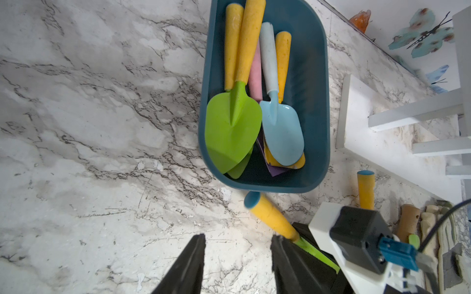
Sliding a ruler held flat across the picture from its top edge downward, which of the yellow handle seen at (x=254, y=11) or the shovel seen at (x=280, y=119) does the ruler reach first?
The yellow handle.

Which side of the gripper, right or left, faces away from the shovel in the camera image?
Left.

